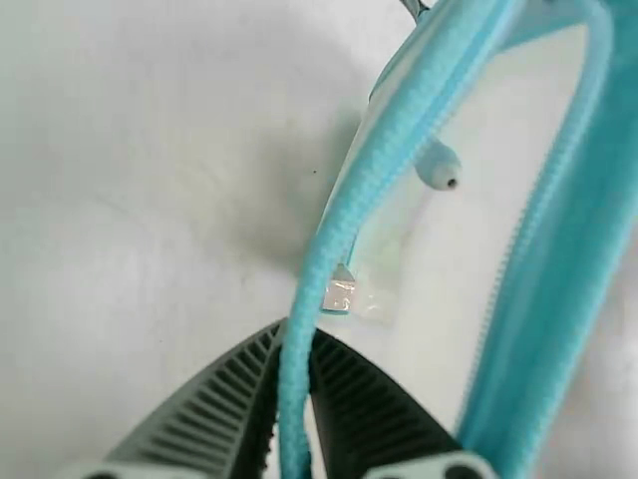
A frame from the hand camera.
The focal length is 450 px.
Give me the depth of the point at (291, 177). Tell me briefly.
In camera coordinates, the point at (291, 177) has a depth of 273 millimeters.
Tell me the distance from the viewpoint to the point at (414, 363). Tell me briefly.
The camera is separated from the point at (414, 363) by 280 millimeters.
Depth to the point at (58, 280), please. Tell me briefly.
Measured from the camera, the point at (58, 280) is 285 millimeters away.
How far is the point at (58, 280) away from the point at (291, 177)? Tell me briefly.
The distance of the point at (58, 280) from the point at (291, 177) is about 161 millimeters.
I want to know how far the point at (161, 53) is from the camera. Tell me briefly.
From the lens, the point at (161, 53) is about 270 millimeters away.
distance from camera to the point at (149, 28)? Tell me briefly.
Seen from the camera, the point at (149, 28) lies at a depth of 269 millimeters.
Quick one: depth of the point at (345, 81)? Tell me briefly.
From where the picture was taken, the point at (345, 81) is about 266 millimeters away.
